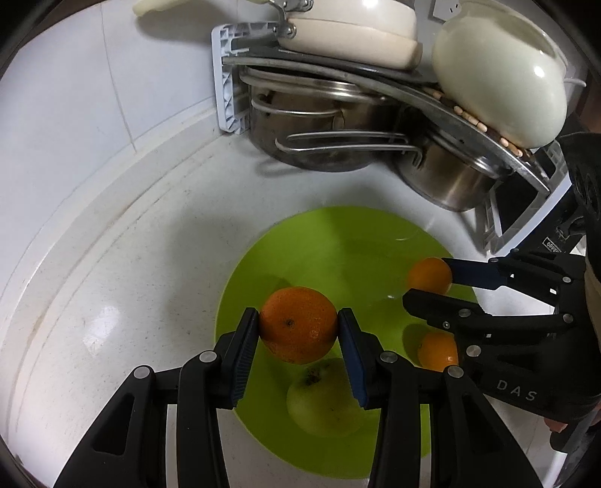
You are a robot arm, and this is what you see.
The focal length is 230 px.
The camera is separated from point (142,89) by 0.160m.
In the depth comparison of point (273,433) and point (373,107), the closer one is point (273,433).
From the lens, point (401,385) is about 0.057m away.
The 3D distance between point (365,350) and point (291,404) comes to 0.060m.
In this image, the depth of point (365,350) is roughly 0.077m.
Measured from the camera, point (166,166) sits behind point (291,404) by 0.135m.
